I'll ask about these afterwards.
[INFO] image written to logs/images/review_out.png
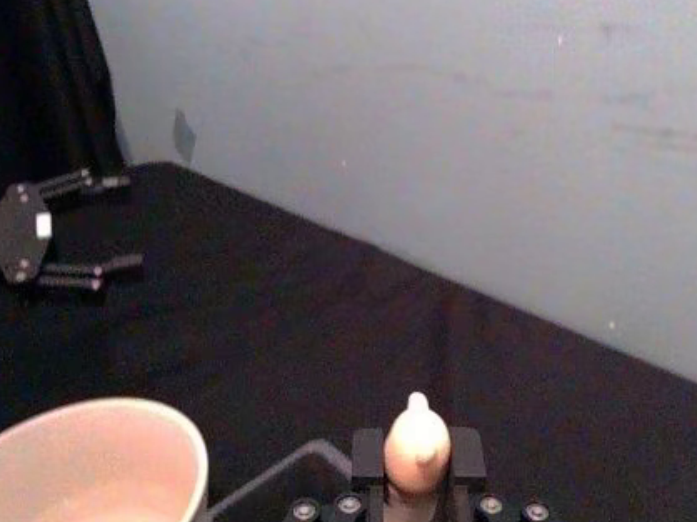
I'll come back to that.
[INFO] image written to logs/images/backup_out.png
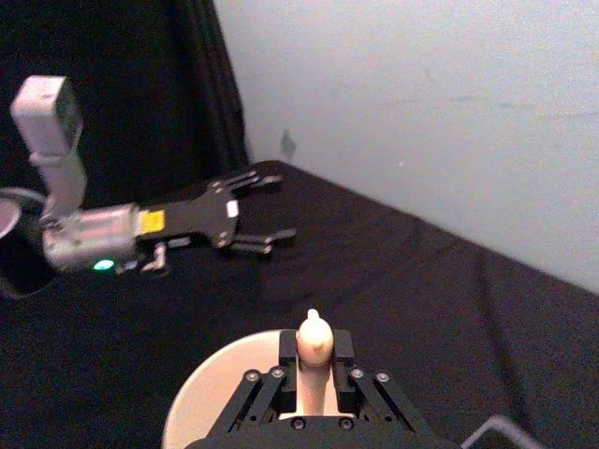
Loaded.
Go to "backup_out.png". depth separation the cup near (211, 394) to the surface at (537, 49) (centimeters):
6.1
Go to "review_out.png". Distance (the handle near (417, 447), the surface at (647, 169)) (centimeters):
31.6
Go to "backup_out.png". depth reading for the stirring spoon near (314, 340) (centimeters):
14.7
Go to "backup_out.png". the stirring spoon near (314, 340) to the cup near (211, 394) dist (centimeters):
16.9
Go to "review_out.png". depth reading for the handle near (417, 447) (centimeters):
14.8
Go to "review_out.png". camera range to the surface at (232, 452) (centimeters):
41.4
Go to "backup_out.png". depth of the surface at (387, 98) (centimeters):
51.9
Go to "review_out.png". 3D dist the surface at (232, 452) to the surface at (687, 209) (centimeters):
31.6
